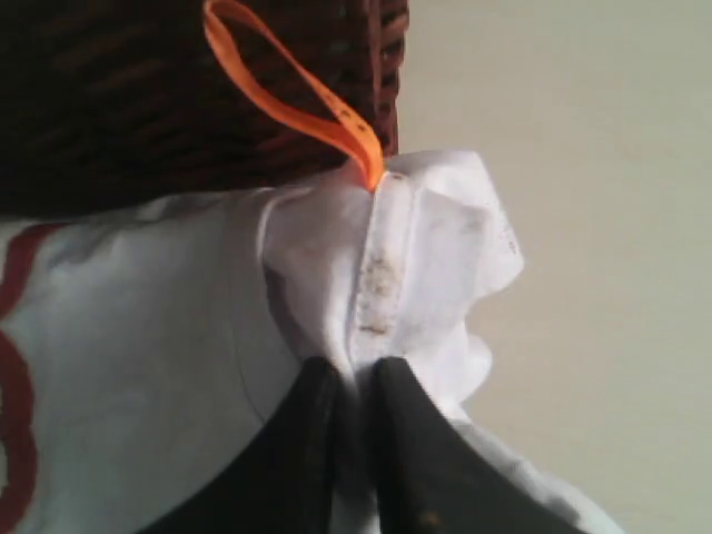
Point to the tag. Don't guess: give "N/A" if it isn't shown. (295, 90)
